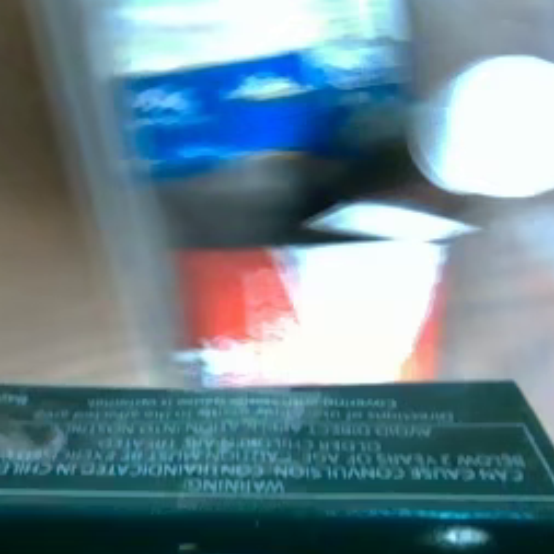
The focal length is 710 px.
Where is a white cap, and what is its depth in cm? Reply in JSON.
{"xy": [513, 125], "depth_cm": 17.7}
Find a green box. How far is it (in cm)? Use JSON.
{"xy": [285, 552], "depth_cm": 5.9}
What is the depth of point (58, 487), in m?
0.061
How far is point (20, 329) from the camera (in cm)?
25.7
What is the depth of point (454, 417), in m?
0.068
